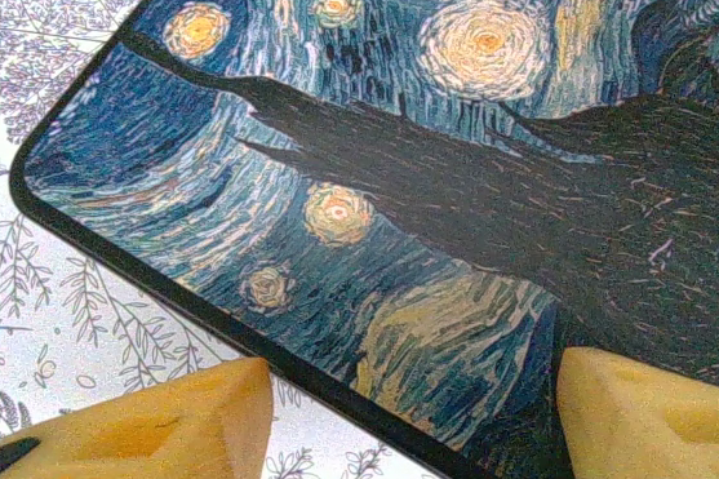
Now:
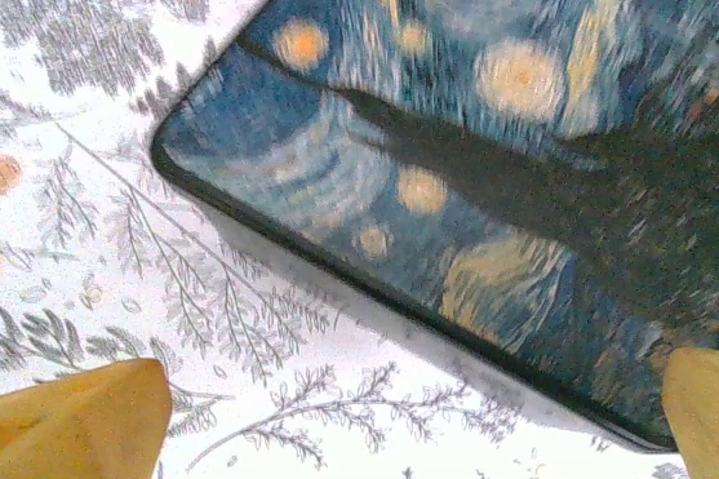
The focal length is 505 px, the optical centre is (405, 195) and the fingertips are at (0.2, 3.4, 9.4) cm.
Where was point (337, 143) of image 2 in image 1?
[230, 156]
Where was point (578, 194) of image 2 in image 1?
[565, 205]
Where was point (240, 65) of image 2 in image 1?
[121, 67]
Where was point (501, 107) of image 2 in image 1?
[456, 85]
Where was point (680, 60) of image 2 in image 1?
out of view
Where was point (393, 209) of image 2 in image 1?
[297, 242]
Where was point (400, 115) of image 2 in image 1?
[314, 109]
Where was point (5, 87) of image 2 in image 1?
out of view
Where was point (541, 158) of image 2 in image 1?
[512, 153]
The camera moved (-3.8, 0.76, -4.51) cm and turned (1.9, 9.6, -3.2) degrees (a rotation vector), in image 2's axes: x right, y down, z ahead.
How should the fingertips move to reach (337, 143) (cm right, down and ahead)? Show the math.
In image 1: (230, 156)
Lens distortion: small
Without the rotation = (230, 156) rotated by (-1.9, -9.6, 3.2) degrees = (131, 158)
Disparity in x = 131 − 337 = -206 px
Pixels from centre = 131 − 405 = -274 px
Depth = (focal length × move right − pixels from centre × move ahead) / disparity = (505 × (-3.8) − (-274) × (-4.51)) / (-206) = (-1919 − 1235.74) / (-206) = -3154.74 / (-206) = 15.3 cm
Right of the camera = (x − centre x) × depth / focal length = (337 − 405) × 15.3 / 505 = -2.1 cm
Down from the camera = (y − centre y) × depth / focal length = (143 − 195) × 15.3 / 505 = -1.6 cm
From the fingertips = (right, down, depth) − fingertips = (-2.1, -1.6, 15.3) − (0.2, 3.4, 9.4) = (-2.3, -5.0, 5.9) cm
Would the fingertips close on that exact spot? no
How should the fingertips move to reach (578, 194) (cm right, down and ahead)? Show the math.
In image 1: (565, 205)
Lens distortion: small
Without the rotation = (565, 205) rotated by (-1.9, -9.6, 3.2) degrees = (475, 227)
Disparity in x = 475 − 578 = -103 px
Pixels from centre = 475 − 405 = 70 px
Depth = (focal length × move right − pixels from centre × move ahead) / disparity = (505 × (-3.8) − 70 × (-4.51)) / (-103) = (-1919 − (-315.7)) / (-103) = -1603.3 / (-103) = 15.6 cm
Right of the camera = (x − centre x) × depth / focal length = (578 − 405) × 15.6 / 505 = 5.3 cm
Down from the camera = (y − centre y) × depth / focal length = (194 − 195) × 15.6 / 505 = 0.0 cm
From the fingertips = (right, down, depth) − fingertips = (5.3, 0.0, 15.6) − (0.2, 3.4, 9.4) = (5.1, -3.4, 6.2) cm
Would the fingertips close on that exact spot? no
